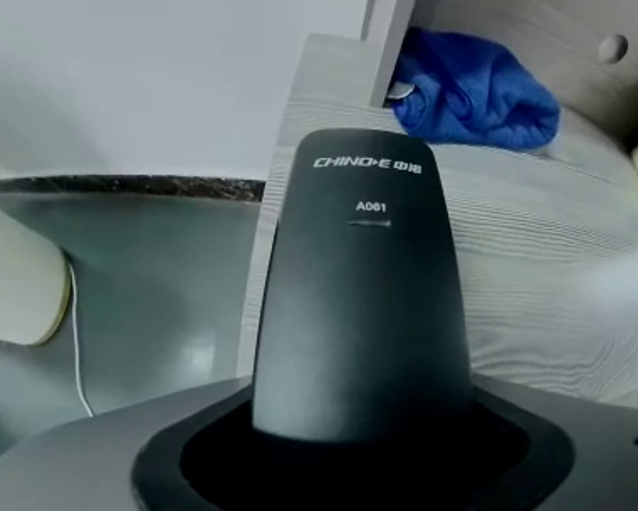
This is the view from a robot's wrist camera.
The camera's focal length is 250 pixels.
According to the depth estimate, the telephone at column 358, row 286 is 0.076 meters from the camera.
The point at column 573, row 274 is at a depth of 0.133 meters.
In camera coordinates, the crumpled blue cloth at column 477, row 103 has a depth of 0.144 meters.
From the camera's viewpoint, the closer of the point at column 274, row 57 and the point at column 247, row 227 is the point at column 274, row 57.
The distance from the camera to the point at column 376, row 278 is 0.076 meters.
